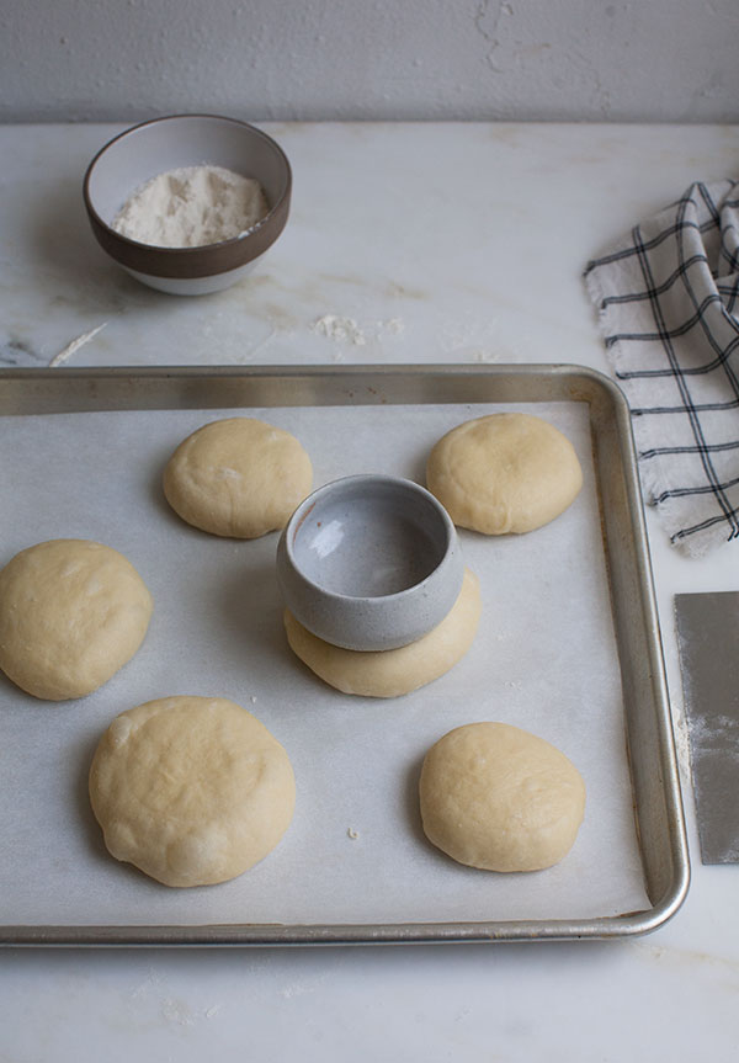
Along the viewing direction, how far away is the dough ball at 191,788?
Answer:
786 mm
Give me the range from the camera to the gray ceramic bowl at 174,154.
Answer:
1003 mm
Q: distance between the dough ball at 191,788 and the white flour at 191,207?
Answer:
391 mm
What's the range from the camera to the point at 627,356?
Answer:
973 mm
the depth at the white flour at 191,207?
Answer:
975 mm
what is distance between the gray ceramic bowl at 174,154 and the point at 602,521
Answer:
377 mm
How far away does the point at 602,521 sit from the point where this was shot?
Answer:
896 mm
